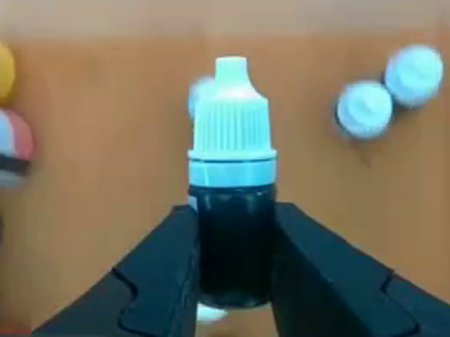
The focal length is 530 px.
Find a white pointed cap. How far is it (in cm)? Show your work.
Location: (234, 153)
Edge pixels: (232, 56), (232, 186)
Apparent size = 186 - 56 = 130 px
Physical size ≈ 2.7 cm
Distance from the camera = focal length × physical size / apparent size = 530 × 2.7 / 130 = 11.0 cm
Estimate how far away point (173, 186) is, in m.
0.227
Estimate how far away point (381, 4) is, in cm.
22.0
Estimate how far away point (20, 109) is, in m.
0.247
